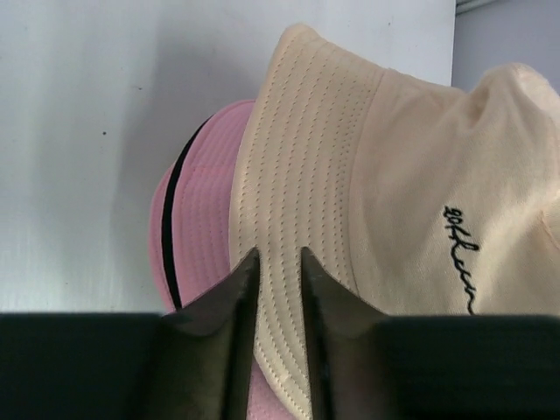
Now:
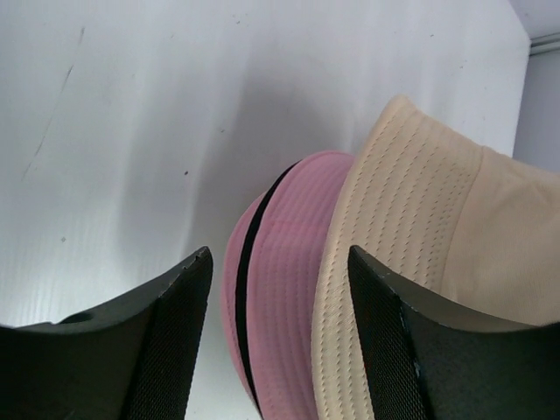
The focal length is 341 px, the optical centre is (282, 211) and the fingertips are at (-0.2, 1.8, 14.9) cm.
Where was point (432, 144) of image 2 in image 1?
[332, 65]
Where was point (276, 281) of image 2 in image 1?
[200, 223]
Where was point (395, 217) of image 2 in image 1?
[303, 139]
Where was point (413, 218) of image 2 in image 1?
[320, 137]
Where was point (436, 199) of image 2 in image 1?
[340, 117]
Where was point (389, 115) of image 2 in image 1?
[288, 39]
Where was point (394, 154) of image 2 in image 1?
[297, 78]
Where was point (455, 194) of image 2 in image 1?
[357, 110]
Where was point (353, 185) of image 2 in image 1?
[261, 114]
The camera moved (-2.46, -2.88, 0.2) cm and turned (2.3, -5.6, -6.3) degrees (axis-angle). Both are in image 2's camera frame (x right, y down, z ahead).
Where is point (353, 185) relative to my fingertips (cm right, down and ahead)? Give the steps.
Same point in image 1: (261, 114)
Lens distortion: small
Without the rotation = (261, 114) rotated by (-2.3, 5.6, 6.3) degrees = (304, 129)
Shift in y = 129 − 185 = -56 px
Pixels from centre = 129 − 211 = -82 px
Depth = (focal length × move down − pixels from centre × move ahead) / shift = (341 × (-2.88) − (-82) × 0.2) / (-56) = (-982.08 − (-16.4)) / (-56) = -965.68 / (-56) = 17.2 cm
Right of the camera = (x − centre x) × depth / focal length = (353 − 282) × 17.2 / 341 = 3.6 cm
Down from the camera = (y − centre y) × depth / focal length = (185 − 211) × 17.2 / 341 = -1.3 cm
From the fingertips = (right, down, depth) − fingertips = (3.6, -1.3, 17.2) − (-0.2, 1.8, 14.9) = (3.8, -3.1, 2.3) cm
Between the fingers? no
